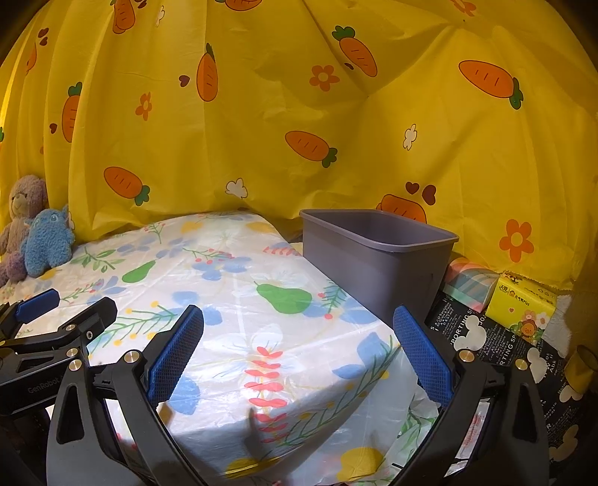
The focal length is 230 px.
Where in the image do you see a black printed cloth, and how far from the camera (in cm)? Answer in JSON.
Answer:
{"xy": [486, 336], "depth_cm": 30.6}

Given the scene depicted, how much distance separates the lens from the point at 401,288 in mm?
288

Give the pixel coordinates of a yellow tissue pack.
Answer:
(523, 303)

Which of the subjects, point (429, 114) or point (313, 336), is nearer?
point (313, 336)

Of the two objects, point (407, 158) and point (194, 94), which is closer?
point (194, 94)

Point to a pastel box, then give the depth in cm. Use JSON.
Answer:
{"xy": [471, 280], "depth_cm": 35.8}

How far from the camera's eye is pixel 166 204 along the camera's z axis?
1.889ft

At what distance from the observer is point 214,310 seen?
0.28 meters

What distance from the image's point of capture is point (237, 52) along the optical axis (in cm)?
47.6

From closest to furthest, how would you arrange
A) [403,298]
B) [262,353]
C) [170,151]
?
[262,353]
[403,298]
[170,151]

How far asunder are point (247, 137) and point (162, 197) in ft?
0.96

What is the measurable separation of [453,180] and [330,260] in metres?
0.36

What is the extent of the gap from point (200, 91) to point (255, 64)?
0.726 ft

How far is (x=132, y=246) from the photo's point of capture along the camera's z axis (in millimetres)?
469

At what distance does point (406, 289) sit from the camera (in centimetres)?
29.7

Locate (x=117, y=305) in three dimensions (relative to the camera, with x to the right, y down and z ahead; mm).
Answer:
(-279, 94, 268)

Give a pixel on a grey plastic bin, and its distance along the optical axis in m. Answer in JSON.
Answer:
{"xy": [374, 258], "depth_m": 0.269}

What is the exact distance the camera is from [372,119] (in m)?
0.59

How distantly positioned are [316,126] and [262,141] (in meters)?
0.16

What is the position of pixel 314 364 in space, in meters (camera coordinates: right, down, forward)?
(0.017, 0.119, 0.208)

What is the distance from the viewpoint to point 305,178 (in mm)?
685
